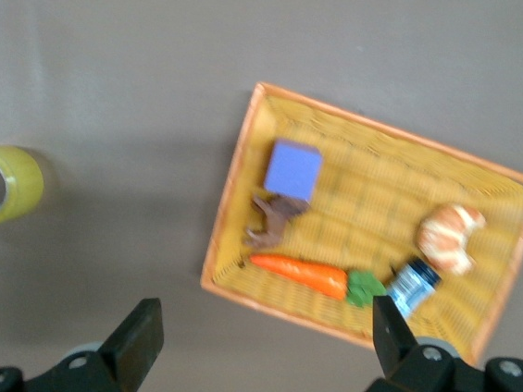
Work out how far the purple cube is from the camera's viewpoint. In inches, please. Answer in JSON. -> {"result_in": 17.3}
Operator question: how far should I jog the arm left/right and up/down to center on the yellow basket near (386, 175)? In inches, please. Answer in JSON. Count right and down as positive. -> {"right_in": 5.7, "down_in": -0.6}
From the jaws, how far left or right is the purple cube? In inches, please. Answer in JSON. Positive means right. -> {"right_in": 0.7}
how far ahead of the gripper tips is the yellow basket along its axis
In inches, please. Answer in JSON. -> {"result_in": 13.5}
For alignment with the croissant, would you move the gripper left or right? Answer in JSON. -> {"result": "right"}
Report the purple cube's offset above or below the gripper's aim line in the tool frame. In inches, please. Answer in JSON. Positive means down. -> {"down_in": -1.6}
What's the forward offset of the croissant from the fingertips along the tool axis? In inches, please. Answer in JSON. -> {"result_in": 11.9}
